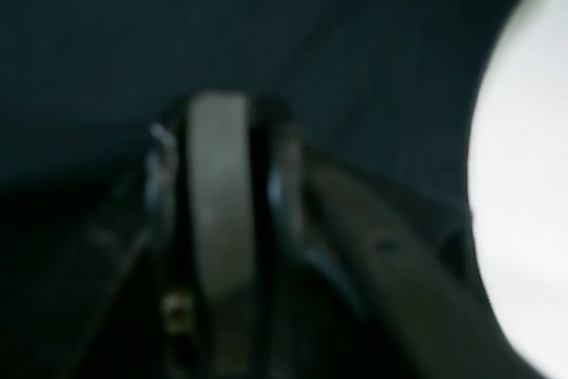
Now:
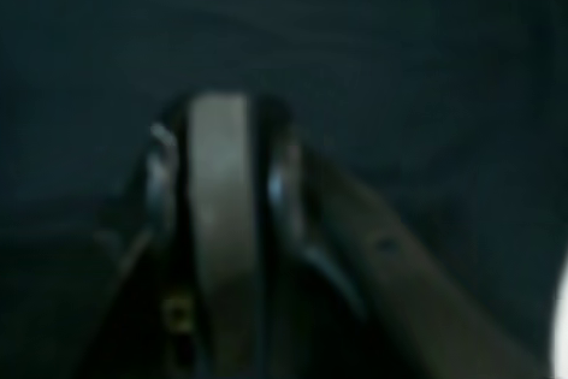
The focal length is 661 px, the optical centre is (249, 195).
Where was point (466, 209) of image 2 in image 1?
[364, 53]
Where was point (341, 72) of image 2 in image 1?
out of view
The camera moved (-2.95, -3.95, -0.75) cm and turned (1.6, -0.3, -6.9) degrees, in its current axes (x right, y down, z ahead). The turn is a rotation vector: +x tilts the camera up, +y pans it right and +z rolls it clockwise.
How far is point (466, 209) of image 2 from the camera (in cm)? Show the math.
In image 1: (364, 53)
Lens distortion: small
With the camera's turn undone = (364, 53) rotated by (-1.6, 0.3, 6.9) degrees = (382, 87)
Parallax in y = 87 - 209 = -122 px
Pixels from centre = 87 - 195 = -108 px
Depth = (focal length * move down - pixels from centre * move ahead) / parallax = (661 * (-3.95) - (-108) * (-0.75)) / (-122) = (-2610.95 - 81) / (-122) = -2691.95 / (-122) = 22.1 cm
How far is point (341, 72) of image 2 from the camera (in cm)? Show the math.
In image 1: out of view, so can't triangulate
Estimated depth ~ 22.4 cm
